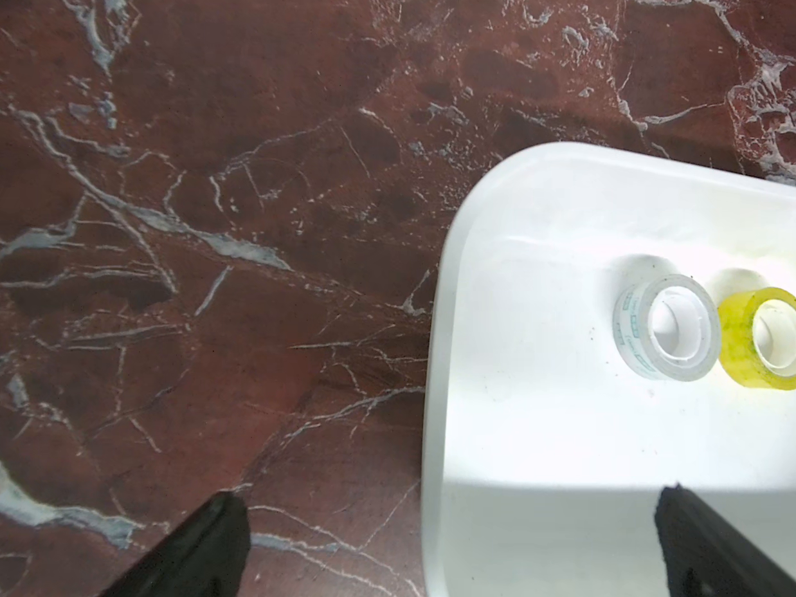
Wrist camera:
fingertip distance (the yellow-tinted roll @ (780, 333)): 0.23 meters.
